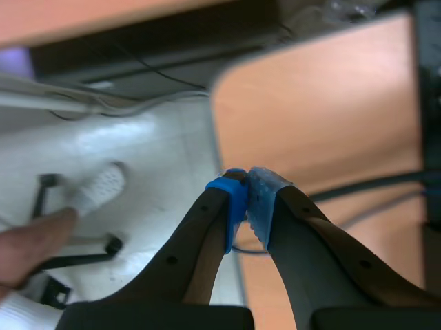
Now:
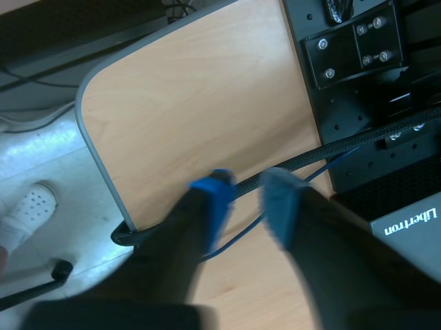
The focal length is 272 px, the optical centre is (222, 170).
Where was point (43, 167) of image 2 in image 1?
[122, 150]
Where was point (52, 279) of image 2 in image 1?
[104, 252]
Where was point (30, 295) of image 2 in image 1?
[84, 261]
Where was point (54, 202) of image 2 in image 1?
[124, 183]
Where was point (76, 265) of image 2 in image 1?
[125, 245]
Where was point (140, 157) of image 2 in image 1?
[251, 146]
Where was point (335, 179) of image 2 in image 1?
[430, 206]
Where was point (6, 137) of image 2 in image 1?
[99, 118]
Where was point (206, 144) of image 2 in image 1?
[311, 145]
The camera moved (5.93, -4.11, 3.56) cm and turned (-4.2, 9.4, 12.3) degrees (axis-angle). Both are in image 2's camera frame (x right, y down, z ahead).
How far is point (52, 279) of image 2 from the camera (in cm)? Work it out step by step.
In image 1: (104, 252)
Lens distortion: small
With the camera's turn undone = (104, 252) rotated by (4.2, -9.4, -12.3) degrees = (71, 266)
Disparity in x = 71 - 52 = 19 px
Pixels from centre = 71 - 222 = -151 px
Depth = (focal length * move right - pixels from centre * move ahead) / disparity = (272 * 5.93 - (-151) * 3.56) / 19 = (1612.96 - (-537.56)) / 19 = 2150.52 / 19 = 113.2 cm
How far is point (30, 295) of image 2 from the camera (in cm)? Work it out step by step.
In image 1: (84, 261)
Lens distortion: small
With the camera's turn undone = (84, 261) rotated by (4.2, -9.4, -12.3) degrees = (51, 281)
Disparity in x = 51 - 30 = 21 px
Pixels from centre = 51 - 222 = -171 px
Depth = (focal length * move right - pixels from centre * move ahead) / disparity = (272 * 5.93 - (-171) * 3.56) / 21 = (1612.96 - (-608.76)) / 21 = 2221.72 / 21 = 105.8 cm
